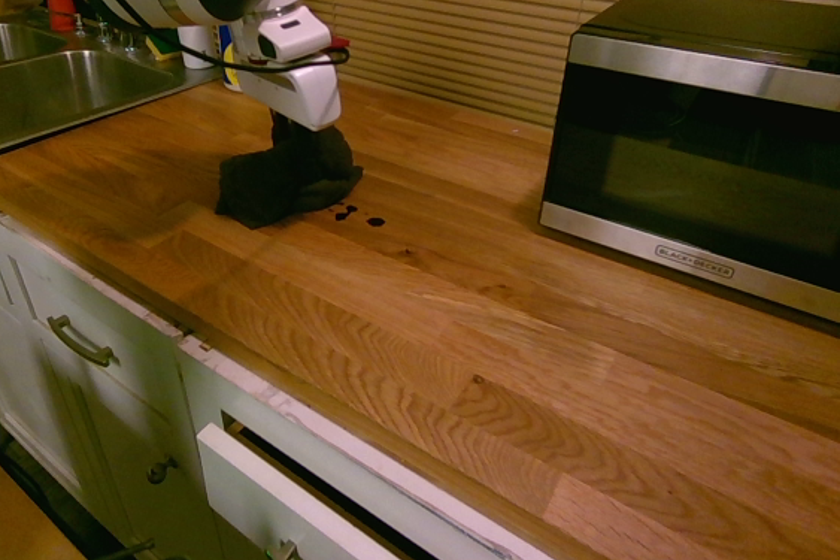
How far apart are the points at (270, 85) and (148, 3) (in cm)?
17.2
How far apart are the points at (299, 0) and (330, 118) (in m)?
0.131
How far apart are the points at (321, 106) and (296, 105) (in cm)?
3.8
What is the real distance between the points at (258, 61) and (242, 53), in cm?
2.1
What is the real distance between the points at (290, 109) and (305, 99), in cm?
5.7
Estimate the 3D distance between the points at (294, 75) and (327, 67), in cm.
3.7
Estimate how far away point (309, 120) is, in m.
0.623
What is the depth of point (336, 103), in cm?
62.6
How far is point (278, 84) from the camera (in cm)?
66.0
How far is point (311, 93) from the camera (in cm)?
60.7
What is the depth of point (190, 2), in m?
0.522
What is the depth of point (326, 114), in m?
0.622
